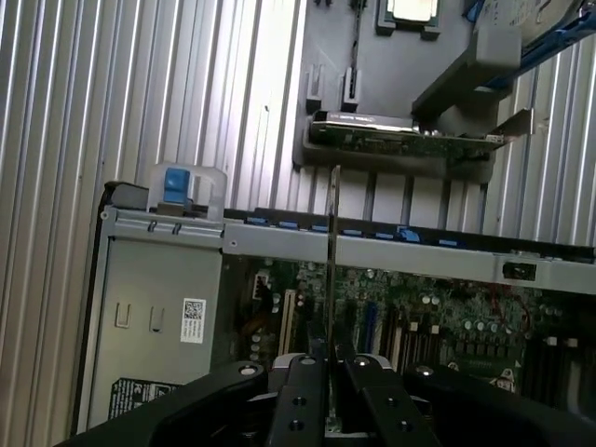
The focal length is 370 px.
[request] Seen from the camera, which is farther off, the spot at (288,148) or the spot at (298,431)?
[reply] spot at (288,148)
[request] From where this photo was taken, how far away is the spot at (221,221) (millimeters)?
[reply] 232
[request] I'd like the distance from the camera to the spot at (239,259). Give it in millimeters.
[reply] 280
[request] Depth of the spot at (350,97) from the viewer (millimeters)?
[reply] 354
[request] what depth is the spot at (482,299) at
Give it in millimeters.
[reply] 361
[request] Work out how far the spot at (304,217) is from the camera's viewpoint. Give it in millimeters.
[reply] 363
